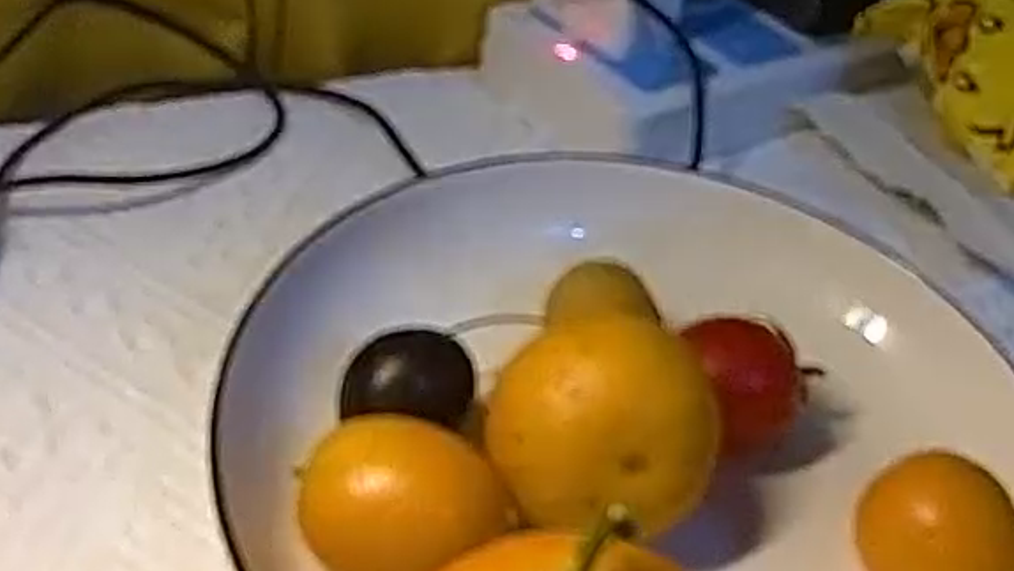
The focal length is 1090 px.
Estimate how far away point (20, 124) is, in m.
0.289
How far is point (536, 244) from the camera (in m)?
0.258
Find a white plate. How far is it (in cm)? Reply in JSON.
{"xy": [461, 244], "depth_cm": 24.8}
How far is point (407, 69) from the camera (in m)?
0.346
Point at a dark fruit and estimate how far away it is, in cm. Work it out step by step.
Position in the image: (412, 372)
Edges: (346, 370), (476, 382)
Span in the image = √((476 − 346)² + (382 − 370)²) = 131 px
Real span ≈ 2.5 cm
Distance from the camera = focal length × real span / span in the image = 1090 × 2.5 / 131 = 20.8 cm
